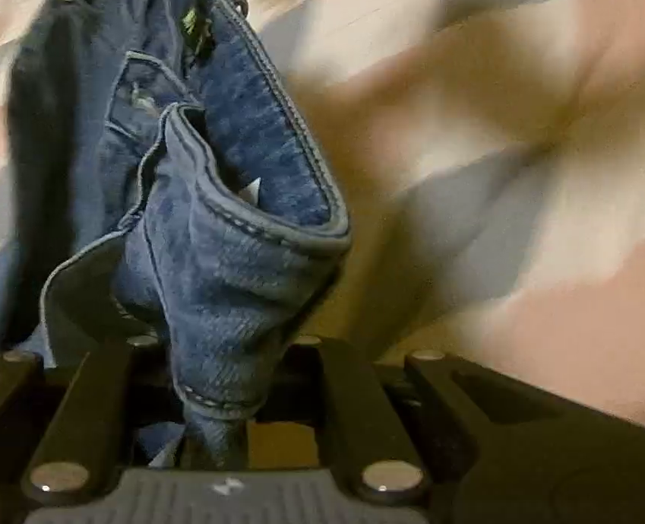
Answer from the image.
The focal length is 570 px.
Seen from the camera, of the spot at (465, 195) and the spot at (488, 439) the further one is the spot at (465, 195).
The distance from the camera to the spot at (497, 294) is 312 millimeters.
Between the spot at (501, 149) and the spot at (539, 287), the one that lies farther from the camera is the spot at (501, 149).
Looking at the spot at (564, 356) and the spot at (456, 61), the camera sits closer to the spot at (564, 356).
